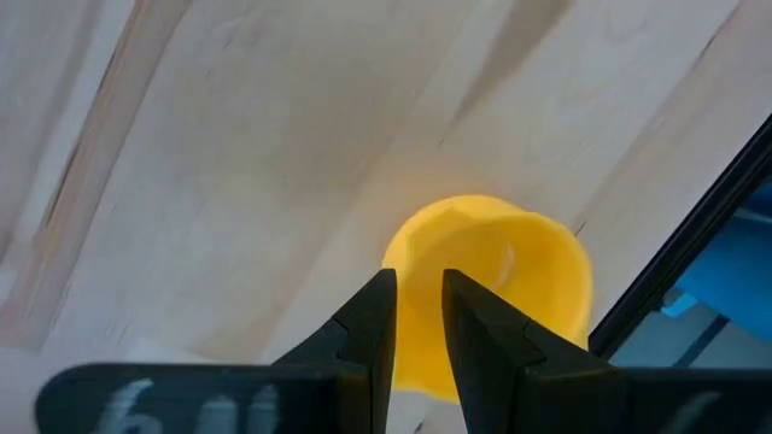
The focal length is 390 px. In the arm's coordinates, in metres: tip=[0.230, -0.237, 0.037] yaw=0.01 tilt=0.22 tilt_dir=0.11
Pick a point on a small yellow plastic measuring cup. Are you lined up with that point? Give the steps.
Small yellow plastic measuring cup: at (471, 234)
Where the gripper would land: (386, 228)
Error right in the image ≈ 0.025 m
Error up in the image ≈ 0.004 m
Image right, in the arm's axes = (cos(yaw), sin(yaw)) = (cos(0.01), sin(0.01)) = (1.000, 0.010)
Image up, in the arm's axes = (-sin(yaw), cos(yaw)) = (-0.010, 1.000)
Move = error right × image right + error up × image up = 0.025 × (1.000, 0.010) + 0.004 × (-0.010, 1.000) = (0.025, 0.004) m
Goal = tip + move = (0.230, -0.237) + (0.025, 0.004) = (0.255, -0.233) m
Distance to move = √(0.025² + 0.004²) = 0.025 m
Lined up (within 0.02 m)? 0.025 ≥ 0.02, so no
